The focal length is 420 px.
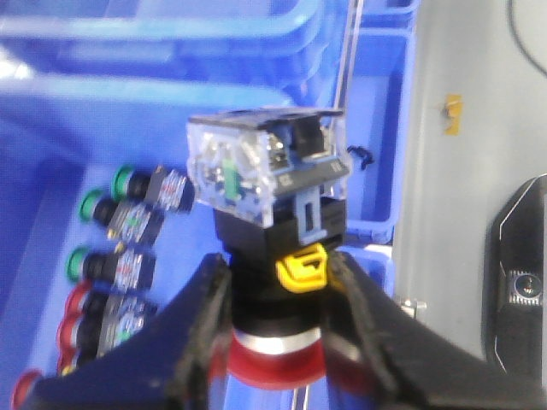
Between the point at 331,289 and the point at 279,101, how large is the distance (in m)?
0.177

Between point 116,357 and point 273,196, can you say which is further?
point 273,196

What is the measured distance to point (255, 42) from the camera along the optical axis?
0.972 feet

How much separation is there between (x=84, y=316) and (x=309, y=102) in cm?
27.2

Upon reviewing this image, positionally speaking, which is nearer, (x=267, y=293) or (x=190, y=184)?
(x=267, y=293)

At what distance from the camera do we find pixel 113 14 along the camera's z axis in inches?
21.35

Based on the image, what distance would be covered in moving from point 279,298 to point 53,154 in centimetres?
41.4

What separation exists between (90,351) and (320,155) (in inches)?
13.22

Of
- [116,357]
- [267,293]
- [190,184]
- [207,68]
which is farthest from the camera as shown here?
[190,184]

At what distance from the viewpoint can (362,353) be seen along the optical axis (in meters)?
0.076

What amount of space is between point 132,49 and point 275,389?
0.285m

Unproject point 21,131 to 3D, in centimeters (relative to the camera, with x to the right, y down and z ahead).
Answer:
(-23.5, -5.1, 39.4)

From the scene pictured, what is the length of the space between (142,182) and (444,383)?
0.394 m

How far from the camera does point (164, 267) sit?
0.418 metres

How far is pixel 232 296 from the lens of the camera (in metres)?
0.120

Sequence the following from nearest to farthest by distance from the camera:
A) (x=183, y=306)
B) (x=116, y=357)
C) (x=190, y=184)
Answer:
1. (x=116, y=357)
2. (x=183, y=306)
3. (x=190, y=184)

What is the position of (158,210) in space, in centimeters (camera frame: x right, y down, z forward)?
(-11.9, 2.5, 43.0)

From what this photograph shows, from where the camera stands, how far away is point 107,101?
0.300 m

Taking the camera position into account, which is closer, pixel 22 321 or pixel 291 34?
pixel 291 34

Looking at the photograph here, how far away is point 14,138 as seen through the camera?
16.17 inches

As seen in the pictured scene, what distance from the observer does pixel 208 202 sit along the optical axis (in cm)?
11.9

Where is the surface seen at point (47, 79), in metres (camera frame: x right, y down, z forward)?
(-0.167, -0.078, 0.312)

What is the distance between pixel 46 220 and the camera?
0.462 m
